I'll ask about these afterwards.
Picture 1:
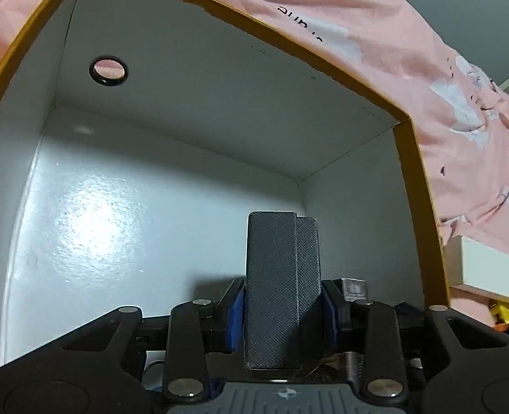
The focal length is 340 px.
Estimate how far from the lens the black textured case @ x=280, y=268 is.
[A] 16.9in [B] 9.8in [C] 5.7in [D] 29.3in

[C]

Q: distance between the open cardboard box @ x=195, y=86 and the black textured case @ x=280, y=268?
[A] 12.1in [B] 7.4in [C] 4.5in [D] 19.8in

[C]

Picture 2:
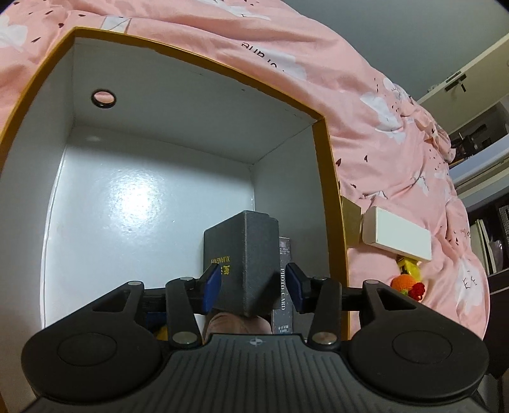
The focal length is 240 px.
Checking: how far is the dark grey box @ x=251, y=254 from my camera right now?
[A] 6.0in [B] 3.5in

[A]

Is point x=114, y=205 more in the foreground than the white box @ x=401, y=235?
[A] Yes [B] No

[A]

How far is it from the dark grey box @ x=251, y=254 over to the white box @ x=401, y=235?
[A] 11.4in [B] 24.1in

[A]

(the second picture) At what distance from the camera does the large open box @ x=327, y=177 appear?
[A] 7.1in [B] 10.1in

[A]

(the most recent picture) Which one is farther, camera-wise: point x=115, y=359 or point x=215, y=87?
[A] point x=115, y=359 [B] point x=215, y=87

[B]

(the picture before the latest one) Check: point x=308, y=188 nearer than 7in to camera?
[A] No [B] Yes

[A]

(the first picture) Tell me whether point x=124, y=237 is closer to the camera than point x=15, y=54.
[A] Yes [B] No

[B]

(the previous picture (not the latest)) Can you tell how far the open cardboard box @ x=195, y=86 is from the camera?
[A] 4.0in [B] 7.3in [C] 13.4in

[B]

